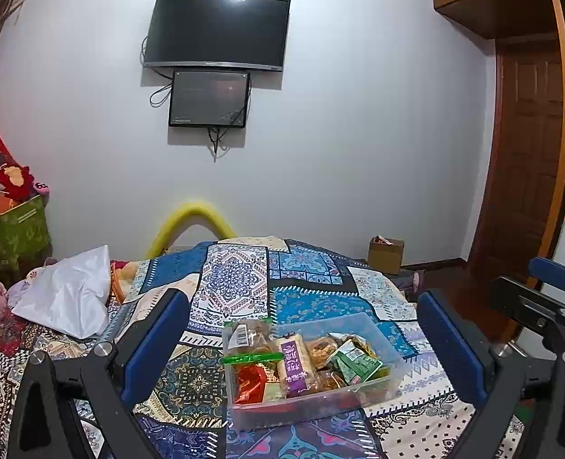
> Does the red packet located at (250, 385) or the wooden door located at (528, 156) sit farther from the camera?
The farther one is the wooden door.
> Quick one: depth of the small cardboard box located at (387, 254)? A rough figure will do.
The small cardboard box located at (387, 254) sits about 1.5 meters away.
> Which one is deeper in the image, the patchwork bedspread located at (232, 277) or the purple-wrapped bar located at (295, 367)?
It's the patchwork bedspread.
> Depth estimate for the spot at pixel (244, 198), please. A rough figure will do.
1.5 meters.
